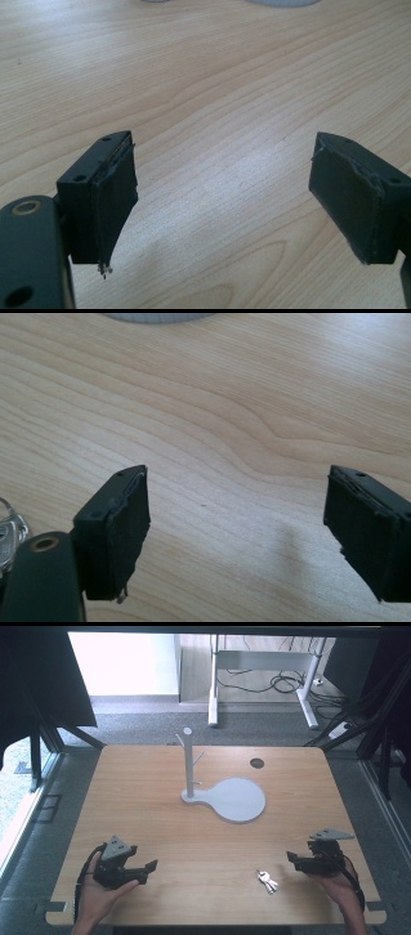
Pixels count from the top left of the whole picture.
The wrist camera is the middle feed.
How distant is point (x=314, y=374) from point (x=172, y=576)? In metres, please. Answer in a sentence.
Answer: The straight-line distance between point (x=172, y=576) and point (x=314, y=374) is 0.143 meters.
Distance from point (x=214, y=585) to point (x=99, y=571)? In metres, please. Answer in a sentence.
Answer: The actual distance between point (x=99, y=571) and point (x=214, y=585) is close to 0.068 meters.
How far into the scene is point (x=1, y=429), counting from the camera? In metres, please. Answer in a sentence.
Answer: From the look of it, point (x=1, y=429) is 0.167 meters from the camera.
I want to know how far point (x=120, y=547) is from point (x=196, y=326). In metres, please. Answer in a sentence.
Answer: Point (x=196, y=326) lies at a distance from point (x=120, y=547) of about 0.174 meters.
Which is at a greater distance from the camera, point (x=196, y=326) or point (x=99, y=571)? Answer in a sentence.
Answer: Of point (x=196, y=326) and point (x=99, y=571), the more remote from the camera is point (x=196, y=326).
How far back from the lens is point (x=314, y=374)? In metres, please. Answer in a sentence.
Answer: From where the picture was taken, point (x=314, y=374) is about 0.173 meters away.
what is distance of point (x=214, y=585) to the camera
In metres, please. Answer in a sentence.
Answer: The distance from the camera to point (x=214, y=585) is 0.124 meters.
